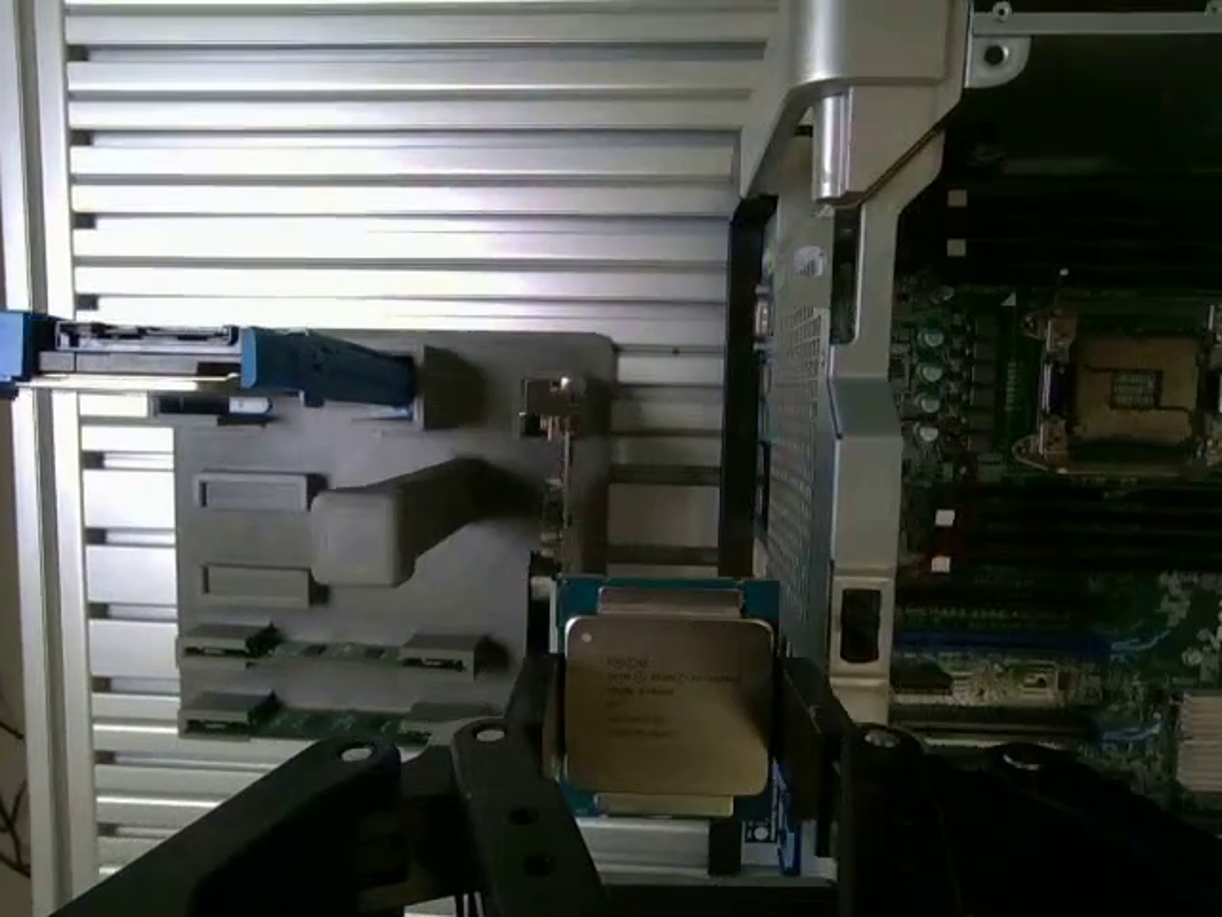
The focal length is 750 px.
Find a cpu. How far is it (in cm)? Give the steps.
Pixel: (665, 711)
Edges: (661, 813), (669, 584)
Apparent size = sqrt((669 - 661)^2 + (813 - 584)^2) = 229 px
True size: about 4.2 cm
Depth = focal length * true size / apparent size = 750 * 4.2 / 229 = 13.8 cm
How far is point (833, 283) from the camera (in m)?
0.204
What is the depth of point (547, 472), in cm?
35.7
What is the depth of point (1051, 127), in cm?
27.7
